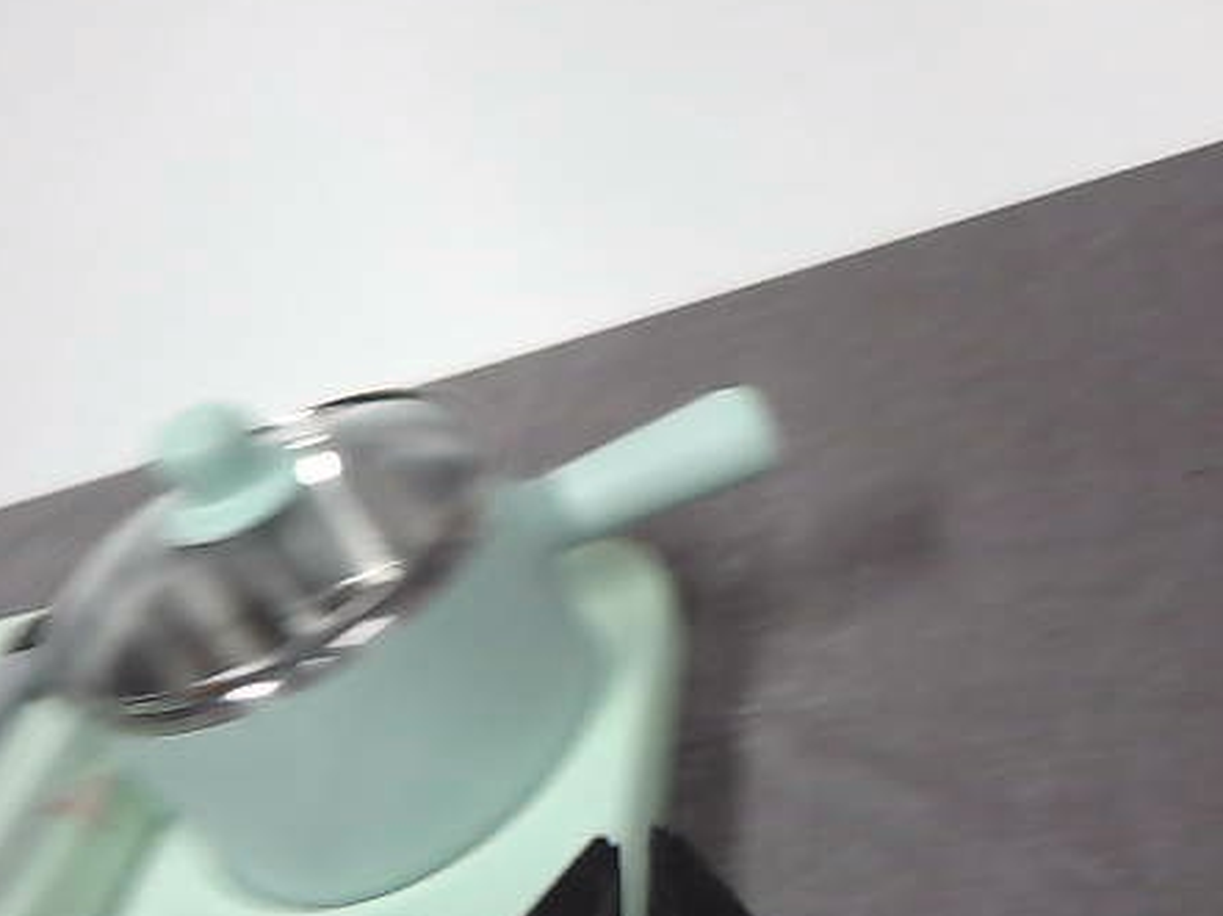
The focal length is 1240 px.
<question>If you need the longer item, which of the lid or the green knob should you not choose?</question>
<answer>The green knob.</answer>
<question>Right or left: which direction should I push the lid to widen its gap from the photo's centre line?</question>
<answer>Left.</answer>
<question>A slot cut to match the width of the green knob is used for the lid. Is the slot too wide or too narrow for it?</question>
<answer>Too narrow.</answer>
